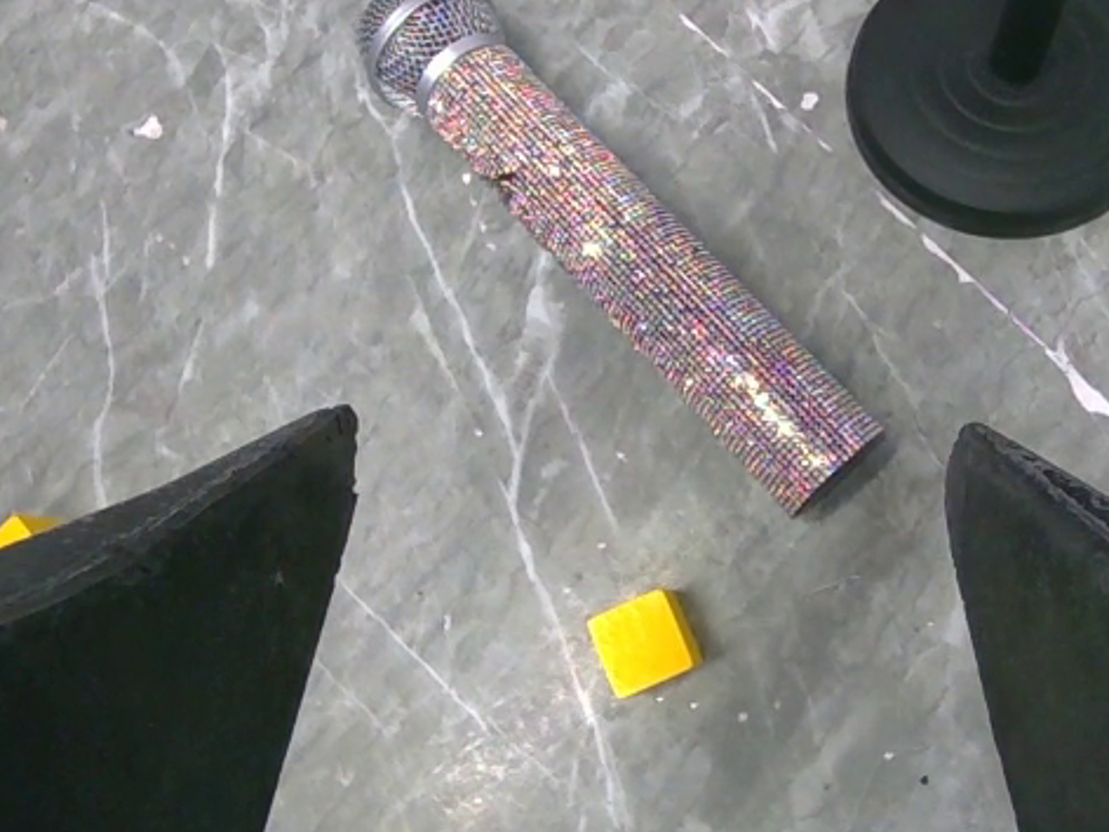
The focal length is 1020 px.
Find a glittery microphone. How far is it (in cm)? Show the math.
Position in the image: (626, 245)
Edges: (568, 272), (649, 193)
Span in the image = sqrt((649 - 568)^2 + (272 - 193)^2) = 113 px
Physical span: about 3.6 cm
Depth = focal length * physical span / span in the image = 1020 * 3.6 / 113 = 32.5 cm
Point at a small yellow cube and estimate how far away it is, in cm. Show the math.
Position in the image: (640, 645)
Edges: (599, 661), (690, 623)
Span in the image = sqrt((690 - 599)^2 + (661 - 623)^2) = 99 px
Physical span: about 2.9 cm
Depth = focal length * physical span / span in the image = 1020 * 2.9 / 99 = 29.9 cm
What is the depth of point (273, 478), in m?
0.120
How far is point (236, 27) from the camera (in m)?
0.408
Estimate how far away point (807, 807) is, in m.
0.298
